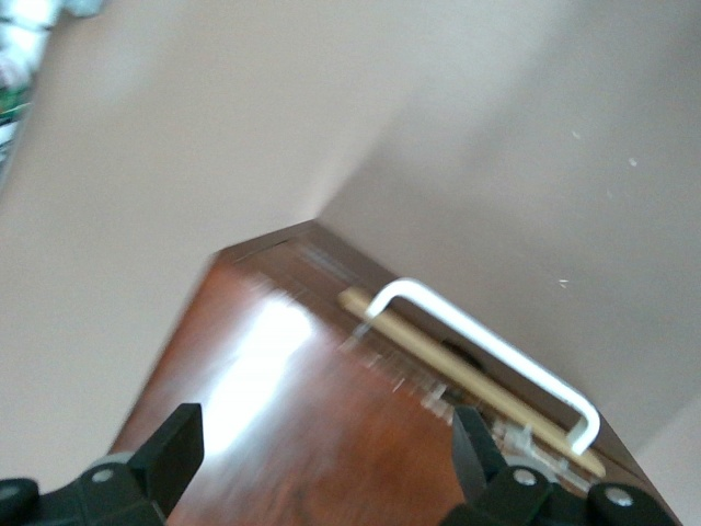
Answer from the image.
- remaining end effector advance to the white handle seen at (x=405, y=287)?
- 11.2 centimeters
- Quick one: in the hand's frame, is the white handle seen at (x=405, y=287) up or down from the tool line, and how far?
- Up: 4.0 centimeters
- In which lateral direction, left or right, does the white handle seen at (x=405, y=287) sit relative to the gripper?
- Right
